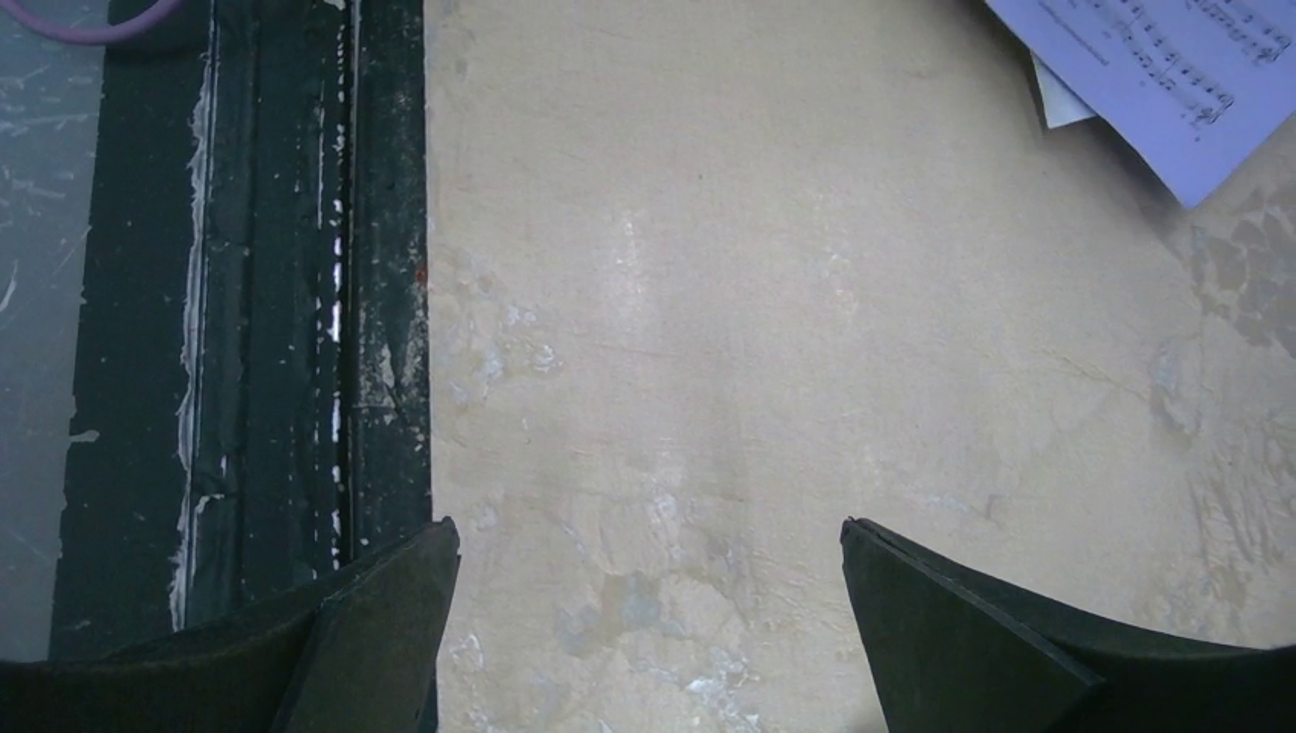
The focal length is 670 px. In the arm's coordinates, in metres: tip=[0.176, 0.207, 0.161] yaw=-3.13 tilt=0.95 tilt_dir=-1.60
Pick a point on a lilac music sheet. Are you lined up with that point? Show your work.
Lilac music sheet: at (1176, 64)
Spot straight below the gripper: (630, 527)
Error right in the image ≈ 0.270 m
Error up in the image ≈ 0.224 m
Image right, in the arm's axes = (cos(yaw), sin(yaw)) = (cos(-3.13), sin(-3.13)) = (-1.000, -0.012)
Image up, in the arm's axes = (-sin(yaw), cos(yaw)) = (0.012, -1.000)
Move = error right × image right + error up × image up = 0.270 × (-1.000, -0.012) + 0.224 × (0.012, -1.000) = (-0.267, -0.227) m
Target = tip + move = (0.176, 0.207) + (-0.267, -0.227) = (-0.091, -0.020) m
Distance to move = √((-0.267)² + (-0.227)²) = 0.350 m
Lined up (within 0.02 m)? 0.350 ≥ 0.02, so no
